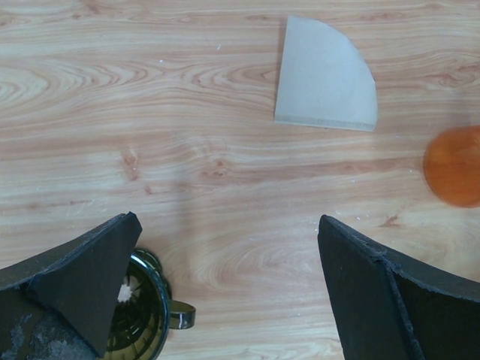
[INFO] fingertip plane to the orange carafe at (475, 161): 127 mm
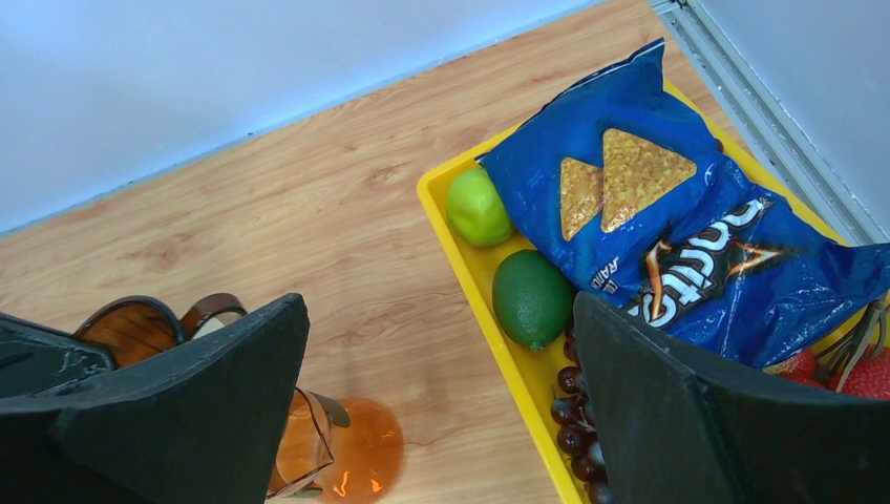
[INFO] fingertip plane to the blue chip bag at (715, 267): 89 mm
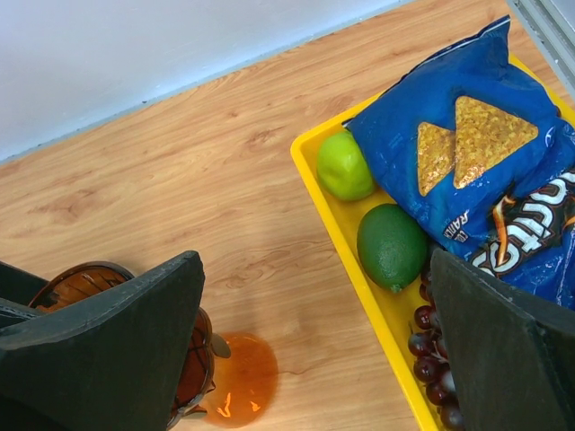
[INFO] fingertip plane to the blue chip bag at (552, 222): 87 mm
